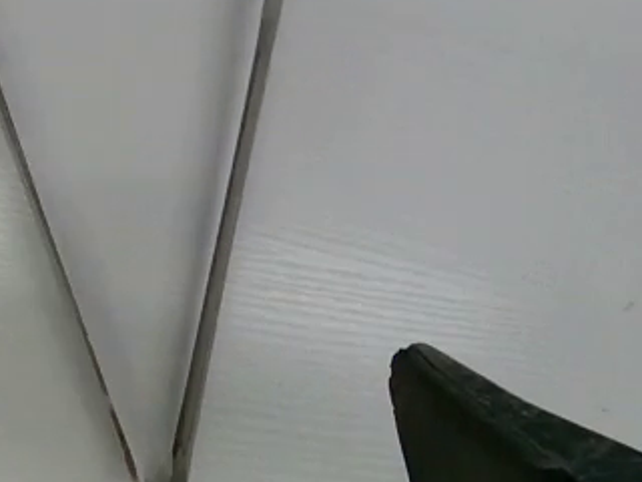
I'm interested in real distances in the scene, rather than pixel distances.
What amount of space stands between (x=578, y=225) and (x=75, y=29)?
0.242m

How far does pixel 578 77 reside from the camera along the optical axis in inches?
15.08

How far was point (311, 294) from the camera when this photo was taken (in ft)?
1.112

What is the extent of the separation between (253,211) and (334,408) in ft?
0.302

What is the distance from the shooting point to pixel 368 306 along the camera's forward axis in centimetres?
34.8

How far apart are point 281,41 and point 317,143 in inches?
1.79

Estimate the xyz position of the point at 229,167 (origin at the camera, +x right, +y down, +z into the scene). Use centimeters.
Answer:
(-3.8, -3.0, 32.6)

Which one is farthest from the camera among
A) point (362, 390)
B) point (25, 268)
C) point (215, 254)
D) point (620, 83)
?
point (620, 83)

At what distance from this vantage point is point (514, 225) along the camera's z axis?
372mm

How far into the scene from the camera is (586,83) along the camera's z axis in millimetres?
385

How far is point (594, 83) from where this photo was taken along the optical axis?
0.386m

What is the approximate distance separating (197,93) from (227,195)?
44 mm

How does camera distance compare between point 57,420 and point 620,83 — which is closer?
point 57,420

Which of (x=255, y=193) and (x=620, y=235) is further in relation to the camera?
(x=620, y=235)

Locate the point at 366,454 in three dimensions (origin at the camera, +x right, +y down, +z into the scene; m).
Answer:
(0.019, 0.094, 0.347)

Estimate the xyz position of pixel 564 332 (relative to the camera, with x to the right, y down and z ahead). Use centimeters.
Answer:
(11.1, 4.3, 38.1)

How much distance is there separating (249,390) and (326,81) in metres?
0.135

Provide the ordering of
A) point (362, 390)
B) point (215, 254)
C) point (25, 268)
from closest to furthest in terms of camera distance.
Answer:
point (25, 268) → point (215, 254) → point (362, 390)

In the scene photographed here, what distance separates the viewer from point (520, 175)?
0.373 metres

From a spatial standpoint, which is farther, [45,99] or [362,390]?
[362,390]

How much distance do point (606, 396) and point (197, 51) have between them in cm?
24.8

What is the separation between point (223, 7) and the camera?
0.325 meters

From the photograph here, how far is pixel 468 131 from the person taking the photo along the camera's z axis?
1.194 feet
